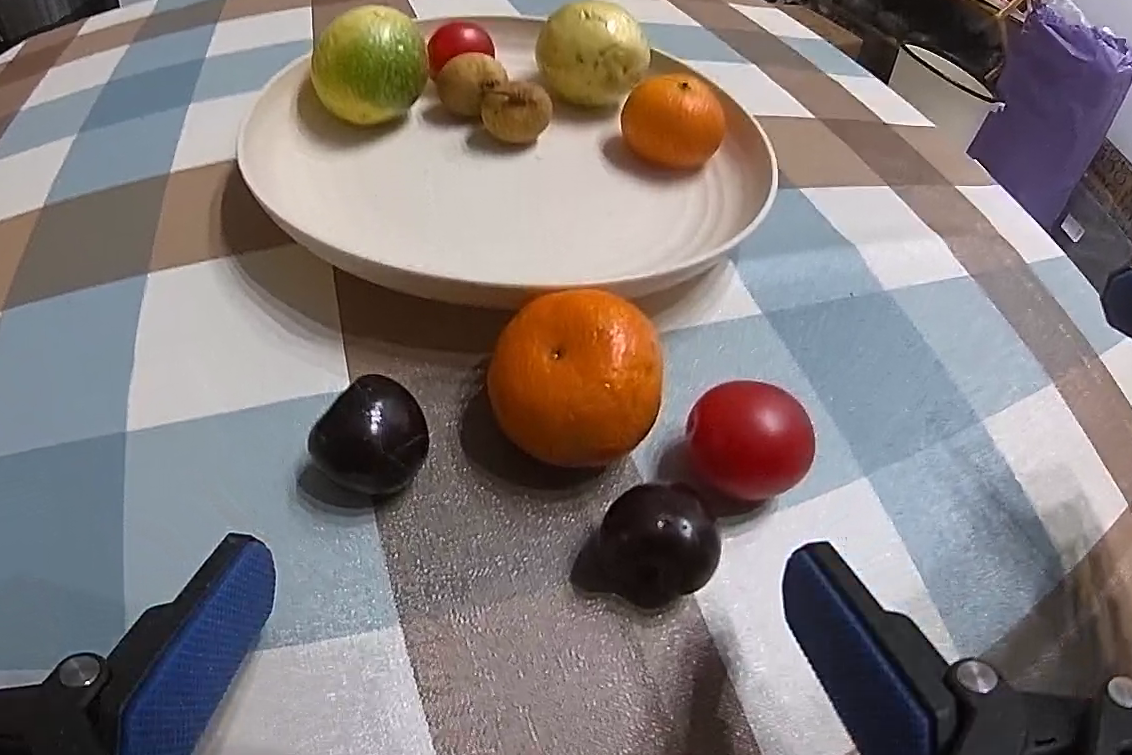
Check whether the dark plum @ (368,443) measures more than 4 centimetres from side to side. (Y/N)

N.

Work out which of the red tomato @ (751,438) and the green-yellow fruit @ (368,64) is closer to the camera.

The red tomato.

